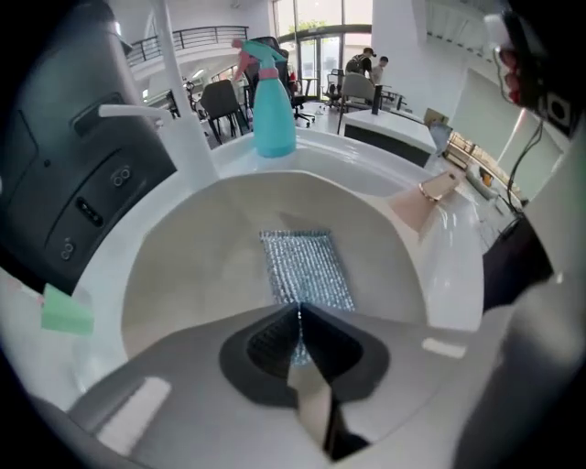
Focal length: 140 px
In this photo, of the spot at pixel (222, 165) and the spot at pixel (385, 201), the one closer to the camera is the spot at pixel (385, 201).
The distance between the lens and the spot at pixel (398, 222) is 13 cm.
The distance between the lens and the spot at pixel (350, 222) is 16 cm.
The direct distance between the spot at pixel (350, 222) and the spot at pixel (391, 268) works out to 7 cm.
